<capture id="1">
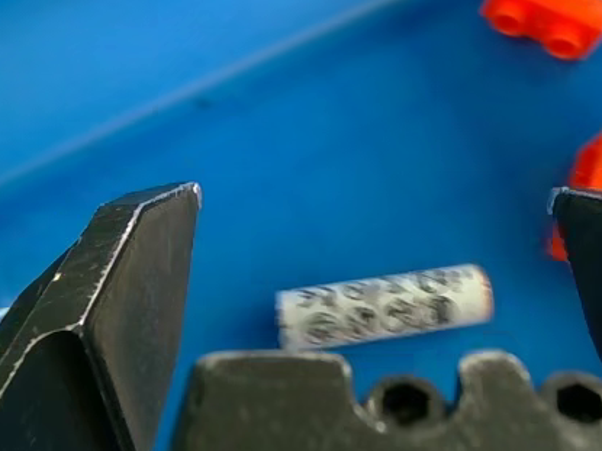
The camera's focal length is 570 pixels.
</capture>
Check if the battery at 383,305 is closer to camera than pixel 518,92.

yes

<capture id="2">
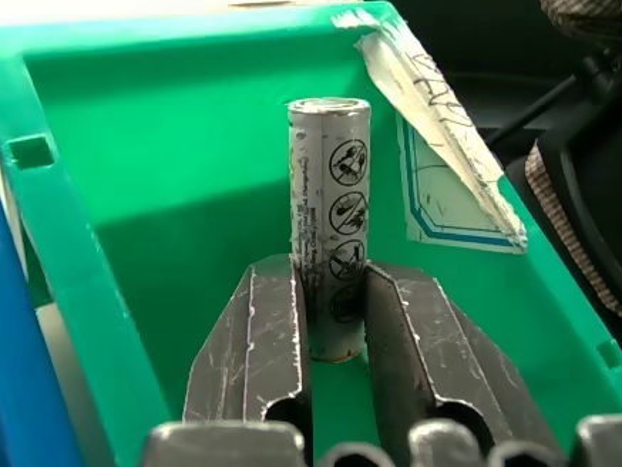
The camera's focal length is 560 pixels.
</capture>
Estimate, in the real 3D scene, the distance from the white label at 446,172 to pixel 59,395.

13.0 cm

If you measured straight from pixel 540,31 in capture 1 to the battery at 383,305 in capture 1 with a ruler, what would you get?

8.9 cm

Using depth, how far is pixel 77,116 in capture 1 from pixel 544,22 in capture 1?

12.4 cm

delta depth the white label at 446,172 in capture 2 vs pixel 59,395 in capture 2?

7.3 cm

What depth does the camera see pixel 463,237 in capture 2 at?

18.1 cm

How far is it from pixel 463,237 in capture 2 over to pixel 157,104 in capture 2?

10.1 cm

